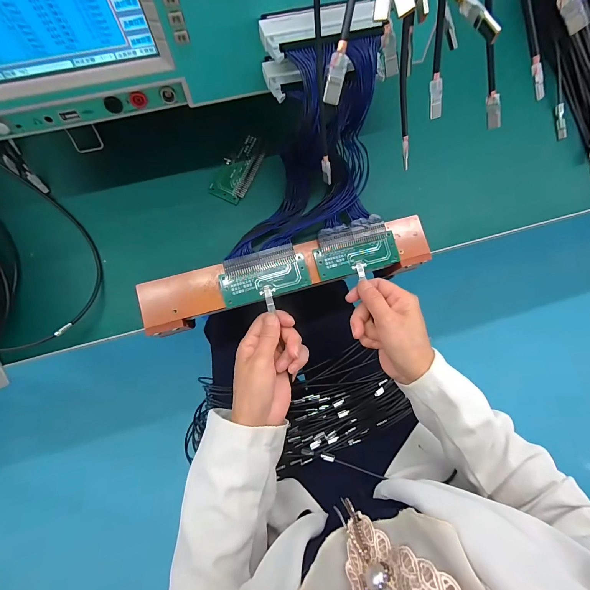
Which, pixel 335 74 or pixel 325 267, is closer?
pixel 335 74

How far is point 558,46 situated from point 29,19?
57.9cm

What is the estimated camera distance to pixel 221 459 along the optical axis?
0.292 metres

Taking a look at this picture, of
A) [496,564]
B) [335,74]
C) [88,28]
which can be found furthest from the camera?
[88,28]

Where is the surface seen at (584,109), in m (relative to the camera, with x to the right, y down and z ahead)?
(0.387, -0.248, 0.401)

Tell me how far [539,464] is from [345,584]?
24.4 centimetres

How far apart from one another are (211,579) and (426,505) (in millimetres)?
207

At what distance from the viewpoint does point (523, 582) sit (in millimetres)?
166

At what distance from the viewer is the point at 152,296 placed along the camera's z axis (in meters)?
0.330

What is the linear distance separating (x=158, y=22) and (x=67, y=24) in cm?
6.1

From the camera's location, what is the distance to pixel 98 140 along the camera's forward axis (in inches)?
13.73

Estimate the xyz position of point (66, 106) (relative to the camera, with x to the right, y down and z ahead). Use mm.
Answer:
(-194, -160, 255)

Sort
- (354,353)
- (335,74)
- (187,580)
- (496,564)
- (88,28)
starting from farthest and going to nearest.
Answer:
(354,353) > (187,580) > (88,28) > (496,564) > (335,74)

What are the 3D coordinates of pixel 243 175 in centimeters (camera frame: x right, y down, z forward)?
(-6.1, -14.3, 35.9)

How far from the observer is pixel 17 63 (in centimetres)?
22.0

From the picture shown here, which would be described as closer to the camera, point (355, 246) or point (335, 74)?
point (335, 74)

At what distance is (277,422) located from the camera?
31.1 centimetres

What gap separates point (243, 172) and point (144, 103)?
120 mm

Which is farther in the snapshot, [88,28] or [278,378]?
[278,378]

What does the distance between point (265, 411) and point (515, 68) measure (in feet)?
1.815

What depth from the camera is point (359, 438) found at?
1.404 feet

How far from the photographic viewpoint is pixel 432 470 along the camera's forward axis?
0.381 metres

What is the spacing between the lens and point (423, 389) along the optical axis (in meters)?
0.300
